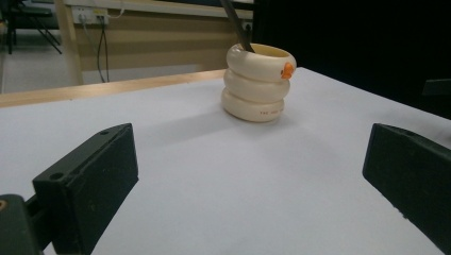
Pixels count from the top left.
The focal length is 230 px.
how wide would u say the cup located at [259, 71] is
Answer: 0.097 meters
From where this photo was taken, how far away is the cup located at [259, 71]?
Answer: 0.308 meters
